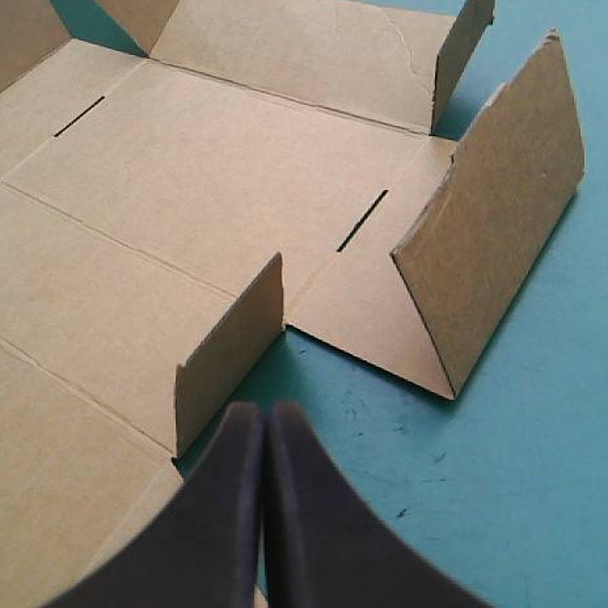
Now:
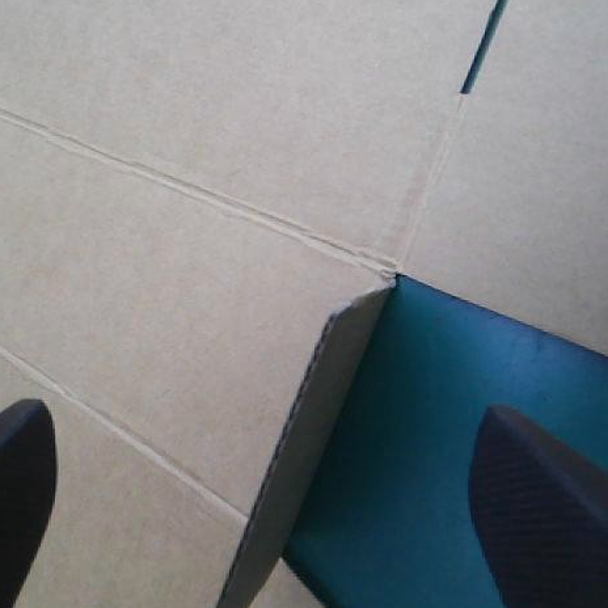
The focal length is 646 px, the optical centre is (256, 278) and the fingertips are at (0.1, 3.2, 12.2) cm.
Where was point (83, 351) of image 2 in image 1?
[62, 343]
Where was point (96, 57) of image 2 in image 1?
[131, 195]
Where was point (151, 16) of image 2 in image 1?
[174, 185]
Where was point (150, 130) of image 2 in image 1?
[155, 235]
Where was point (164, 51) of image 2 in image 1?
[177, 202]
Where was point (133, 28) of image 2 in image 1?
[161, 187]
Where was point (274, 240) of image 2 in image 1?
[219, 300]
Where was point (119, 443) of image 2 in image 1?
[72, 398]
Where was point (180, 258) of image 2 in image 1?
[154, 301]
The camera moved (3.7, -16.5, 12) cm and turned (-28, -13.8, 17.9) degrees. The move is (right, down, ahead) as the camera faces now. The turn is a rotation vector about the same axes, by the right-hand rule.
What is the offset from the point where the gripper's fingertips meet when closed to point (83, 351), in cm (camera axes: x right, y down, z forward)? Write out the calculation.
Match in image 1: (62, 343)
Lens distortion: small
Without the rotation = (62, 343) rotated by (28, 13.8, -17.9) degrees = (196, 57)
Disparity in y = 57 - 351 = -294 px
Pixels from centre = 57 - 278 = -221 px
Depth = (focal length * move down - pixels from centre * move ahead) / disparity = (646 * (-16.5) - (-221) * 12) / (-294) = (-10659 - (-2652)) / (-294) = -8007 / (-294) = 27.2 cm
Right of the camera = (x - centre x) * depth / focal length = (83 - 256) * 27.2 / 646 = -7.3 cm
Down from the camera = (y - centre y) * depth / focal length = (351 - 278) * 27.2 / 646 = 3.1 cm
From the fingertips = (right, down, depth) - fingertips = (-7.3, 3.1, 27.2) - (0.1, 3.2, 12.2) = (-7.4, -0.1, 15.0) cm
Would the fingertips close on that exact spot? no
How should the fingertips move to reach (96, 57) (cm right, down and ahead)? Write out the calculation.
Match in image 1: (131, 195)
Lens distortion: small
Without the rotation = (131, 195) rotated by (28, 13.8, -17.9) degrees = (202, -139)
Disparity in y = -139 - 57 = -196 px
Pixels from centre = -139 - 278 = -417 px
Depth = (focal length * move down - pixels from centre * move ahead) / disparity = (646 * (-16.5) - (-417) * 12) / (-196) = (-10659 - (-5004)) / (-196) = -5655 / (-196) = 28.9 cm
Right of the camera = (x - centre x) * depth / focal length = (96 - 256) * 28.9 / 646 = -7.2 cm
Down from the camera = (y - centre y) * depth / focal length = (57 - 278) * 28.9 / 646 = -9.9 cm
From the fingertips = (right, down, depth) - fingertips = (-7.2, -9.9, 28.9) - (0.1, 3.2, 12.2) = (-7.3, -13.1, 16.7) cm
Would the fingertips close on that exact spot? no
